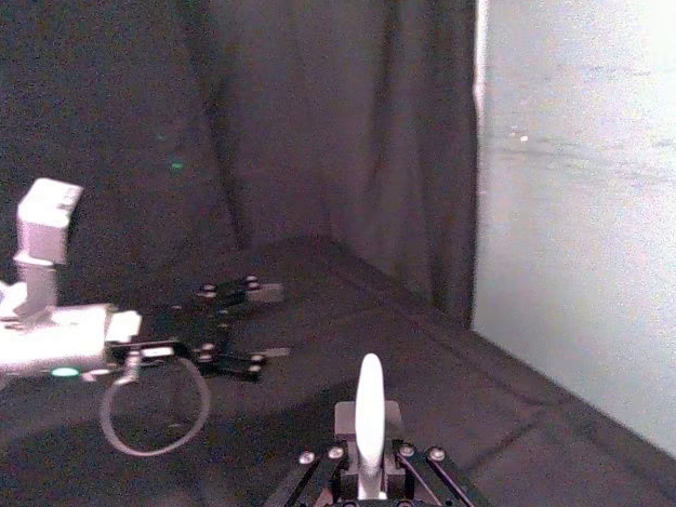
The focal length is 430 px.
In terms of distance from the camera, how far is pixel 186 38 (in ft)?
2.225

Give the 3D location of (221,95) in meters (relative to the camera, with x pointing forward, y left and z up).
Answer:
(0.734, 0.201, 0.273)

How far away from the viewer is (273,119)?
776 mm

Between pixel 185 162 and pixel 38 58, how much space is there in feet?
0.819

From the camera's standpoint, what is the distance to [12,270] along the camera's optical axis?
2.387 feet

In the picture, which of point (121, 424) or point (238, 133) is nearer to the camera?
point (121, 424)

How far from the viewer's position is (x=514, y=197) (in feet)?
2.598

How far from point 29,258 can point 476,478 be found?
0.376 metres

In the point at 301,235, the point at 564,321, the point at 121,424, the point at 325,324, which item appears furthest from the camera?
the point at 301,235

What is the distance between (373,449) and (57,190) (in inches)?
10.27

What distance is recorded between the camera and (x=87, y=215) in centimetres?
72.7

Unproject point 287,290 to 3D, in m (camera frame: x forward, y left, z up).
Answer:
(0.683, 0.081, -0.059)

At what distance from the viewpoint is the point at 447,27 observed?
73.8 centimetres

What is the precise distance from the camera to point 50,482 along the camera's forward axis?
38.4 cm

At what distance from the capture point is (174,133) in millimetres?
727

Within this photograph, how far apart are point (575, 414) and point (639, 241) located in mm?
353

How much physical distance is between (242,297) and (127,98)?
46.0 centimetres

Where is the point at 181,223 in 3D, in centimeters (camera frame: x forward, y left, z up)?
(79.4, 29.3, 5.7)

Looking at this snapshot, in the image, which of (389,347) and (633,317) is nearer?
(389,347)

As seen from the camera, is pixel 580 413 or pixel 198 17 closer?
pixel 580 413

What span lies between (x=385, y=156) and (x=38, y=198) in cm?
65.4

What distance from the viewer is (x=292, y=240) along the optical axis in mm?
880

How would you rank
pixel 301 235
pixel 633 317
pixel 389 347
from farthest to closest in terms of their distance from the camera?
pixel 301 235, pixel 633 317, pixel 389 347
